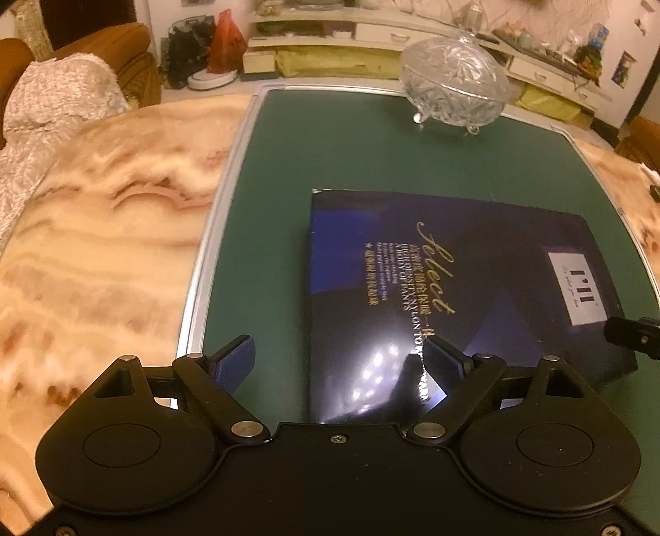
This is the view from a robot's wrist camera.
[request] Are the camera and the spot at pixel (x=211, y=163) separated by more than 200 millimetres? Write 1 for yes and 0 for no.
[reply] 1
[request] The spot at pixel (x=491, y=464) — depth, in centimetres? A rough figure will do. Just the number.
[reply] 5
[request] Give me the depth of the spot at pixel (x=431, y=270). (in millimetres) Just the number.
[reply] 190
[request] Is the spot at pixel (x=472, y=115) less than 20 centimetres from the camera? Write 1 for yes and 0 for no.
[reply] 0
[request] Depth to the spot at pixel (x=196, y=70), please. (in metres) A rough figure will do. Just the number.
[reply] 1.32
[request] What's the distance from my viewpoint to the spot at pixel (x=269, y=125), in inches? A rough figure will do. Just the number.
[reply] 14
